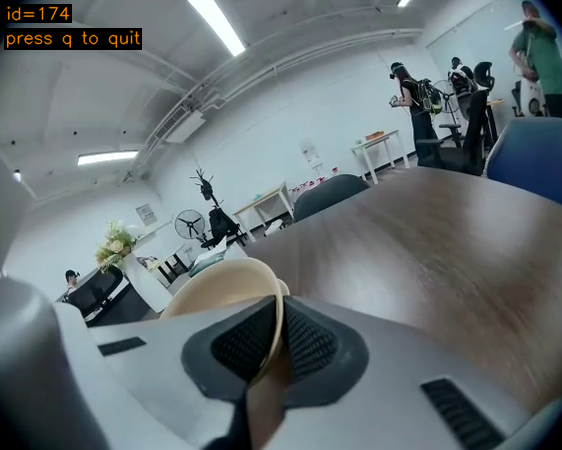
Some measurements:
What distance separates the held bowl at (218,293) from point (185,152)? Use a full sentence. Going straight from the held bowl at (218,293) to point (185,152) covers 406 centimetres.
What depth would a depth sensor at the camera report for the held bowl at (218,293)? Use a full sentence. From the lens, the held bowl at (218,293) is about 14 centimetres away.
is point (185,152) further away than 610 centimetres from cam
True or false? False.
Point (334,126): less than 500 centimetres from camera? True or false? True.
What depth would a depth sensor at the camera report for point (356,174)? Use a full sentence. The z-distance from the camera to point (356,174) is 271 centimetres.
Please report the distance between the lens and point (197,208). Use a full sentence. From the viewpoint of this photo, point (197,208) is 349 centimetres away.
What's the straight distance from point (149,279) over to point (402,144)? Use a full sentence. A straight line from point (149,279) to point (402,144) would be 340 centimetres long.
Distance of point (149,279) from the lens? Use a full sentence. The depth at point (149,279) is 42 centimetres.
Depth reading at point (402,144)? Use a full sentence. Measured from the camera, point (402,144) is 196 centimetres away.
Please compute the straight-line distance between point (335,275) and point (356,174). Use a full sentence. The Euclidean distance from point (335,275) to point (356,174) measures 307 centimetres.
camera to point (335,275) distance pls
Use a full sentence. In camera coordinates, point (335,275) has a depth of 22 centimetres.
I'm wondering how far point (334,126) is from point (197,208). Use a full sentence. A straight line from point (197,208) to point (334,126) would be 364 centimetres long.
